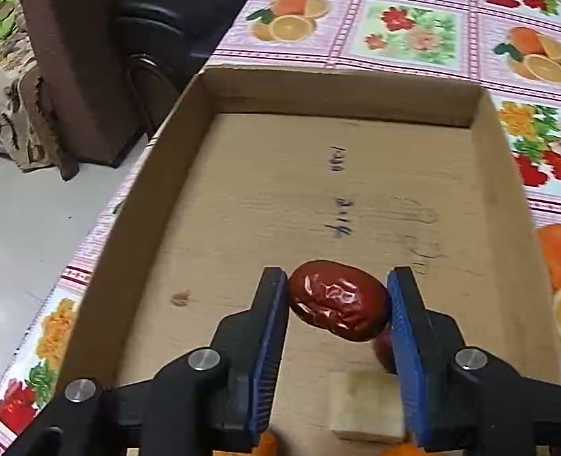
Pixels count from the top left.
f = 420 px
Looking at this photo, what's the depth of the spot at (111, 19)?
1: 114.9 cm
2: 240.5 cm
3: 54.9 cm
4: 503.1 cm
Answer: 1
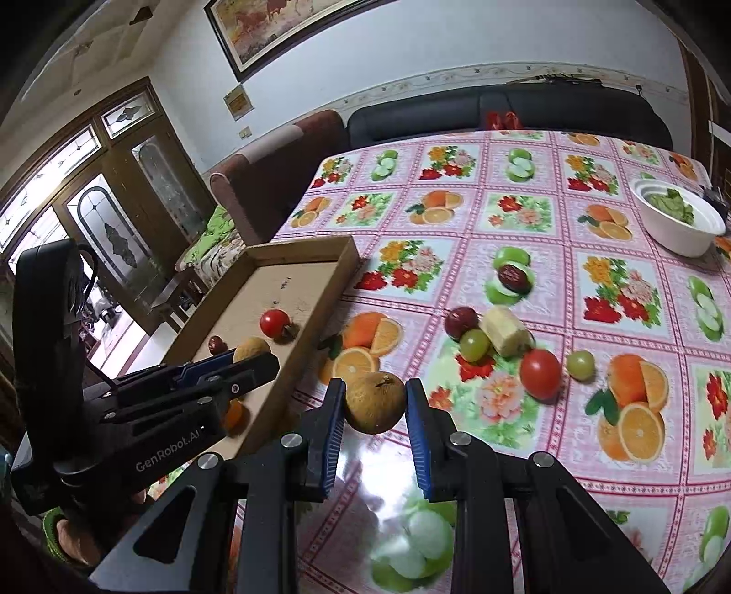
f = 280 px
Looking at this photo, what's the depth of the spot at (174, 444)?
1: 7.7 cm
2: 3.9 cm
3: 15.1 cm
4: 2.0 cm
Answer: 1
